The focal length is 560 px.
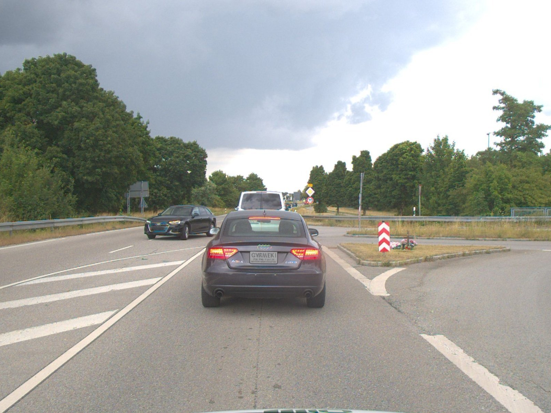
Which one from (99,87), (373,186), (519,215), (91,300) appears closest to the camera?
(91,300)

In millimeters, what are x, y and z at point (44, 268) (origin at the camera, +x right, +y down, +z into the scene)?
(-5354, 1362, 12919)

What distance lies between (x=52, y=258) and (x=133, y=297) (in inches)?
278

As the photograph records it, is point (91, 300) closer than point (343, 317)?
No

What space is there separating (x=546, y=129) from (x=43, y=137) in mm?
37990

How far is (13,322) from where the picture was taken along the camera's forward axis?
7159 mm

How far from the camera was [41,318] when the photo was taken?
734 cm

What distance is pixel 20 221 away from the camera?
83.7 ft

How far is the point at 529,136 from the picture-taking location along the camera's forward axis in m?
42.8

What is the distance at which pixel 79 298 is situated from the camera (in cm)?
884

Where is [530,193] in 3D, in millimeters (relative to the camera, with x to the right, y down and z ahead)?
(17972, -859, 39019)

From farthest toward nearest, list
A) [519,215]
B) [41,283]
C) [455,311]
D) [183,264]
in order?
[519,215] → [183,264] → [41,283] → [455,311]

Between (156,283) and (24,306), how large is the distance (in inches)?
114

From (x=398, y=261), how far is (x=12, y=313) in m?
9.10

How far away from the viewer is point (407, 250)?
57.1 ft

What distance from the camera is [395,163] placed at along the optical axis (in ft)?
223

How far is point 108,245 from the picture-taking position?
64.3 ft

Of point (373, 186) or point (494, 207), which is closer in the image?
point (494, 207)

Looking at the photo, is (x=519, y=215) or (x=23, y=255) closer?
(x=23, y=255)

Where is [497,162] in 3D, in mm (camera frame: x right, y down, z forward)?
(17112, -3204, 42804)

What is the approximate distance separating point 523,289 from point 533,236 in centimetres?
1819

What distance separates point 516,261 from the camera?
1557 cm

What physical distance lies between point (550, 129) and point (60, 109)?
3702 centimetres
